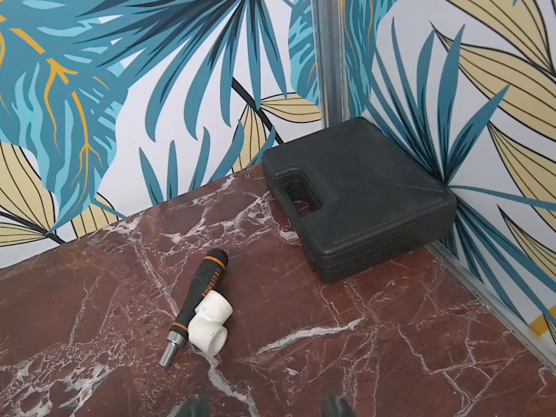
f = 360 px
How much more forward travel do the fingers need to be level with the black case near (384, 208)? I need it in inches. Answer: Approximately 13.4 inches.
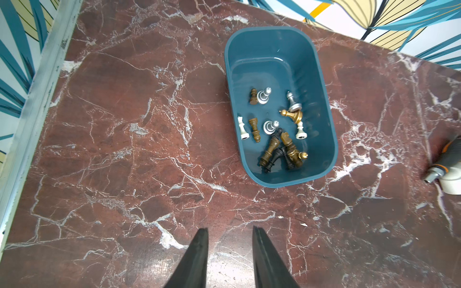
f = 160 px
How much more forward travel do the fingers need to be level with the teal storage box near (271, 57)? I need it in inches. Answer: Approximately 12.1 inches.
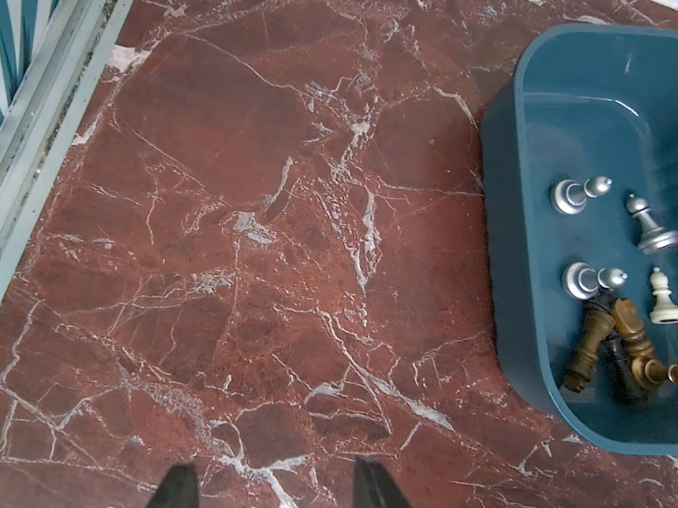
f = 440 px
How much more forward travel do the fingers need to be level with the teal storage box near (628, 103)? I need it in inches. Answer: Approximately 11.2 inches.
